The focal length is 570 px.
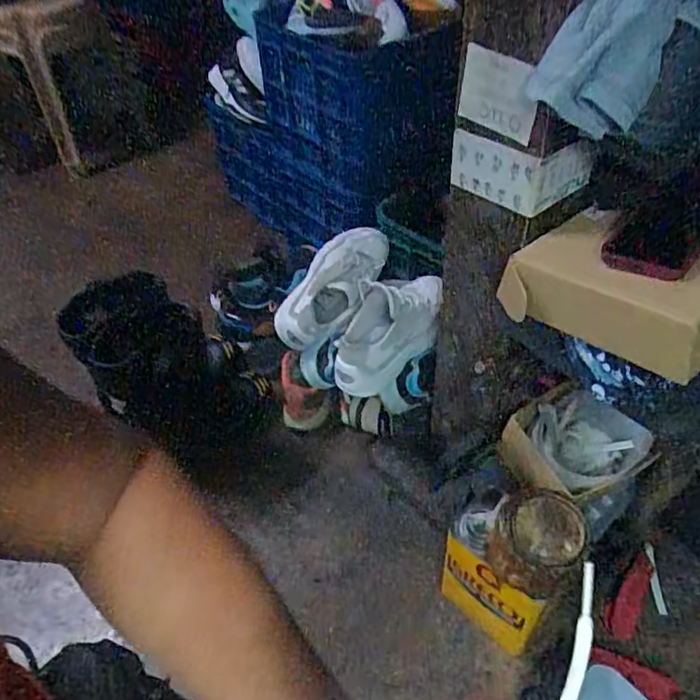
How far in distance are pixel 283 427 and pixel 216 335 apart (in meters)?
0.26

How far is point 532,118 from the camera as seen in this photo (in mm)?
550

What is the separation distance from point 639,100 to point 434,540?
0.75 m

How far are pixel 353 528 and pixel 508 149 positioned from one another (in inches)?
29.48

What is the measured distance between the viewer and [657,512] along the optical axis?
0.89 meters

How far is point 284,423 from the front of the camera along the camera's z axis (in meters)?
1.19

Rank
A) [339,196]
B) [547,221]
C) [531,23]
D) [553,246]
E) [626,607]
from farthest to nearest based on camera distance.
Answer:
[339,196] > [626,607] > [547,221] > [553,246] > [531,23]

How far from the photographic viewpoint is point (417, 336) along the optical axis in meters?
0.94

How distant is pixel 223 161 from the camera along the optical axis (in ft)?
5.08

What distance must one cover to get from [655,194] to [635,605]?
0.67 metres

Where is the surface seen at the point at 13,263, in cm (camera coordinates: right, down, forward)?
(-53.3, -13.7, 90.4)

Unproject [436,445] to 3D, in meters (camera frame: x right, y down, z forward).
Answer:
(0.156, 0.172, 1.023)

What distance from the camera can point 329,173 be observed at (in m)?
1.12

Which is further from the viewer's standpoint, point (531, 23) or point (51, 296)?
point (51, 296)

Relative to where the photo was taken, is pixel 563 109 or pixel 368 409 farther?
pixel 368 409

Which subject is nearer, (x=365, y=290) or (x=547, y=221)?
(x=547, y=221)

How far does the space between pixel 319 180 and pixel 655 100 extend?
0.73 m

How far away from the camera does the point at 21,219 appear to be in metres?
0.86

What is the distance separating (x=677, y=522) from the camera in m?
0.89

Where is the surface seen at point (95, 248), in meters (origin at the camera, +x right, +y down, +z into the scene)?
(-0.441, -0.175, 0.988)

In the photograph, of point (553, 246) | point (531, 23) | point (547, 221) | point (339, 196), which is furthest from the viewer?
point (339, 196)

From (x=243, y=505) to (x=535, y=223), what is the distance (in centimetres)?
81.6

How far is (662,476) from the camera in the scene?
2.868ft
